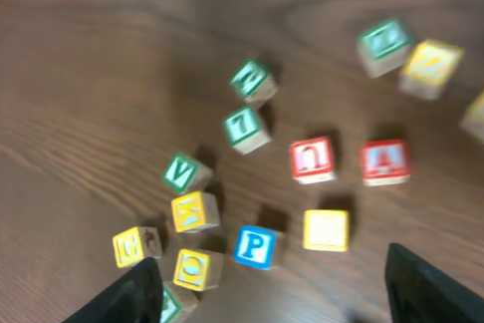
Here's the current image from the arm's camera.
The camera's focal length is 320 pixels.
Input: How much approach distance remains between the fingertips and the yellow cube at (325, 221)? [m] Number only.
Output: 0.134
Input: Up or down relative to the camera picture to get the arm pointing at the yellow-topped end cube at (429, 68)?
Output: up
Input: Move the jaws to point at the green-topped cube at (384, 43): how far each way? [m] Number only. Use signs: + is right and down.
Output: [0.098, -0.049]
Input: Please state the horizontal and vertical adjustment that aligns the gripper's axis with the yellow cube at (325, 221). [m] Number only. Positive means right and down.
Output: [0.046, 0.074]
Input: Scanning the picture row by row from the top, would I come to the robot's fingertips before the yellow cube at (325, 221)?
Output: no
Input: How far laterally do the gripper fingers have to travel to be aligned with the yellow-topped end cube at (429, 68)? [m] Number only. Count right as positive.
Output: 0.127
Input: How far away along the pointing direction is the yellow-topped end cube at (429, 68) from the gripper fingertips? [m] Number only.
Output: 0.185
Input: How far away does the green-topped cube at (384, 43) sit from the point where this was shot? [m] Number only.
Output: 0.265
